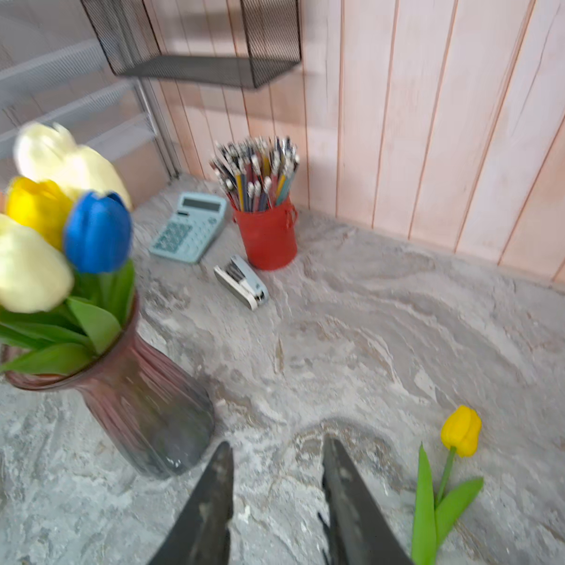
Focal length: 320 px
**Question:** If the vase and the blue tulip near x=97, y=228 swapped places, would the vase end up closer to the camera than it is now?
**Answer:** yes

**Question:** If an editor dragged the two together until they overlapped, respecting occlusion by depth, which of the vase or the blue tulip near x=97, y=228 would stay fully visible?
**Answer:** the blue tulip

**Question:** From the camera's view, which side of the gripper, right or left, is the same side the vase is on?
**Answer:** left

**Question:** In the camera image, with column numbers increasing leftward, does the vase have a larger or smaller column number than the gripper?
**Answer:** larger

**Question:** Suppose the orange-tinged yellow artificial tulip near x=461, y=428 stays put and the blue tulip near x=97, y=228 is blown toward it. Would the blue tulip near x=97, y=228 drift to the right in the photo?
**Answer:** yes

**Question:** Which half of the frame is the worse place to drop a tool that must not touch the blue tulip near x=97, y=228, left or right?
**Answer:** left

